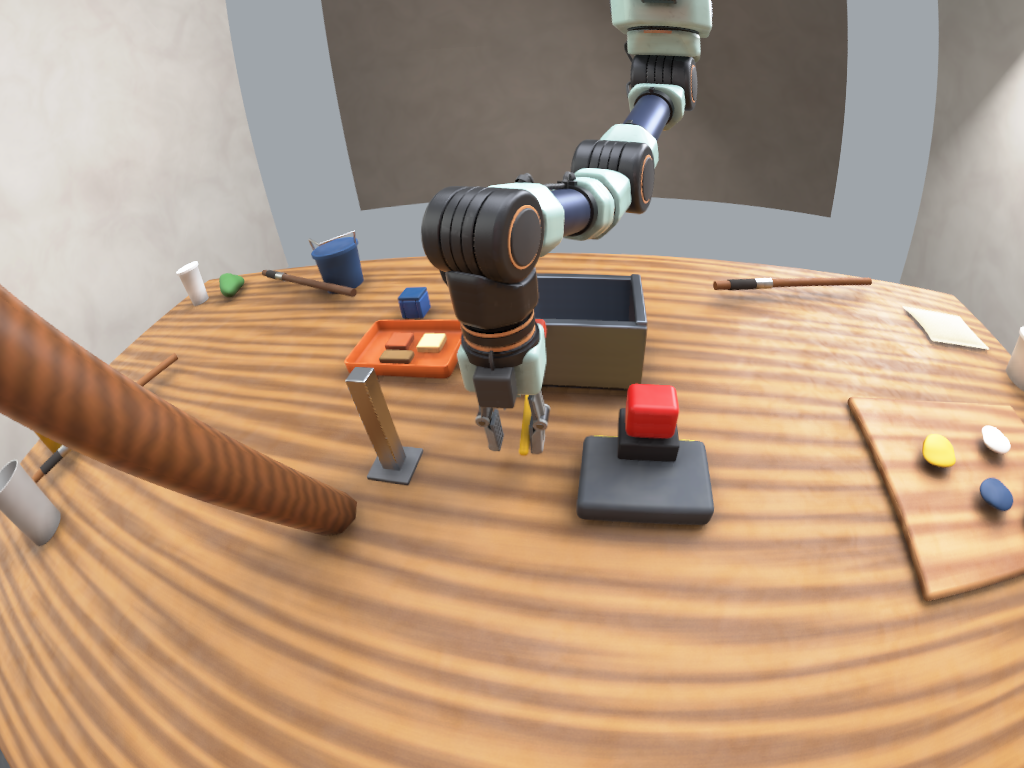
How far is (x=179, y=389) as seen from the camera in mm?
689

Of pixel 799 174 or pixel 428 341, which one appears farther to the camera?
pixel 799 174

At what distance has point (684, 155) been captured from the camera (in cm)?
361.4

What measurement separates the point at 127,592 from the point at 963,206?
384.1 cm

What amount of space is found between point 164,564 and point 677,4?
1.115 m

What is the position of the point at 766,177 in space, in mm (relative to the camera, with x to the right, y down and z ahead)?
(2601, -2110, 3516)

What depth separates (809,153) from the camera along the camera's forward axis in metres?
3.208

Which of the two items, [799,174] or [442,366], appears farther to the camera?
[799,174]

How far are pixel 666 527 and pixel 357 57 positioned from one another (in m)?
5.056

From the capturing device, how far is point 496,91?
356.5 centimetres

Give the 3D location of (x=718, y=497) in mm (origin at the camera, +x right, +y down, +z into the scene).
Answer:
(223, 123, 418)

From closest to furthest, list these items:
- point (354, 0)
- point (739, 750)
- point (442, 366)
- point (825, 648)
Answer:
point (739, 750) → point (825, 648) → point (442, 366) → point (354, 0)

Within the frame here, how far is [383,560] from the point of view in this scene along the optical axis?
1.313ft

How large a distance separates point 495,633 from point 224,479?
0.256m

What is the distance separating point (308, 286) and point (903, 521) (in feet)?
4.030

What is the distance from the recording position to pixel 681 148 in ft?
11.735

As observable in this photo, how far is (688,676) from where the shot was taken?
280 millimetres

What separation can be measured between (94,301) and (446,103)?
11.872ft

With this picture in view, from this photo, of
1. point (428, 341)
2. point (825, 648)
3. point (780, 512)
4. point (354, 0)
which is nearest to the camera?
point (825, 648)

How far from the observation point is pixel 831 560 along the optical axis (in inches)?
13.01

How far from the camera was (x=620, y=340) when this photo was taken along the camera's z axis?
51.3 centimetres

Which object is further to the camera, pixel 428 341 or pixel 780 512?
pixel 428 341

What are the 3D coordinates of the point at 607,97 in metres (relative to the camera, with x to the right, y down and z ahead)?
(0.912, -2.737, 3.416)
